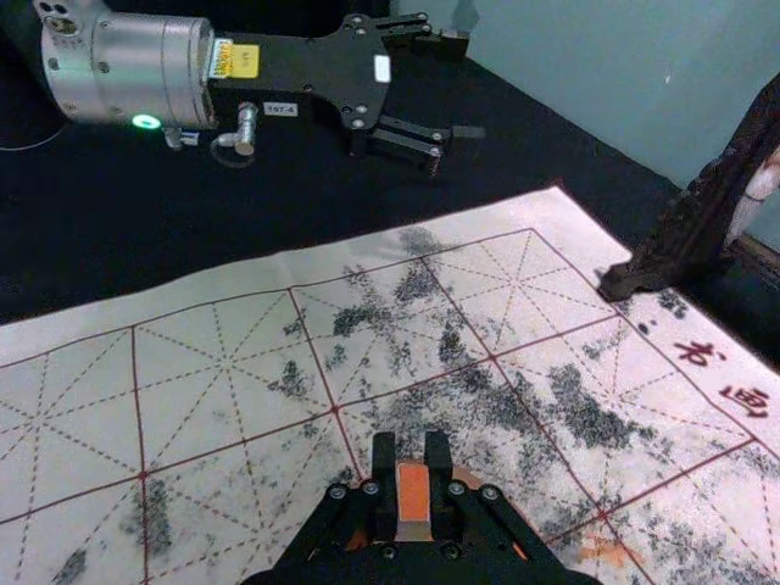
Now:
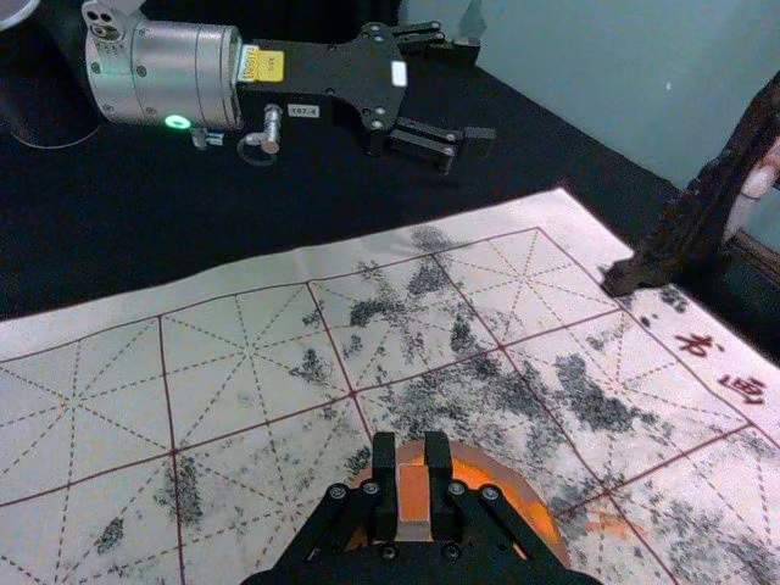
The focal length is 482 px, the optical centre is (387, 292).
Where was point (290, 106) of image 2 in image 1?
[266, 104]
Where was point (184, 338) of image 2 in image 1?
[158, 350]
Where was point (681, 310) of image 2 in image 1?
[681, 315]
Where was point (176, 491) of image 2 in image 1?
[144, 519]
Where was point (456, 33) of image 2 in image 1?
[447, 25]
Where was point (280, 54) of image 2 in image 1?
[256, 48]
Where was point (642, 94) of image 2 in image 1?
[640, 88]
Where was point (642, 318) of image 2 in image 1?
[640, 325]
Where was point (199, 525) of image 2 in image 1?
[167, 556]
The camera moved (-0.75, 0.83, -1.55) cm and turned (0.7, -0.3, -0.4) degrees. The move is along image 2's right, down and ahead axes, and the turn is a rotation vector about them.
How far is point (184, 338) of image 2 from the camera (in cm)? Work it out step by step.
In image 1: (158, 350)
Lens distortion: small
With the camera's turn undone = (158, 350) rotated by (-0.7, 0.3, 0.4) degrees = (160, 354)
Parallax in x = 160 − 184 = -24 px
Pixels from centre = 160 − 387 = -227 px
Depth = (focal length × move right − pixels from centre × move ahead) / parallax = (482 × (-0.75) − (-227) × (-1.55)) / (-24) = (-361.5 − 351.85) / (-24) = -713.35 / (-24) = 29.7 cm
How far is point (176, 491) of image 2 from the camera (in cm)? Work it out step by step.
In image 1: (144, 519)
Lens distortion: small
With the camera's turn undone = (144, 519) rotated by (-0.7, 0.3, 0.4) degrees = (144, 524)
Parallax in y = 524 − 491 = 33 px
Pixels from centre = 524 − 292 = 232 px
Depth = (focal length × move down − pixels from centre × move ahead) / parallax = (482 × 0.83 − 232 × (-1.55)) / 33 = (400.06 − (-359.6)) / 33 = 759.66 / 33 = 23.0 cm
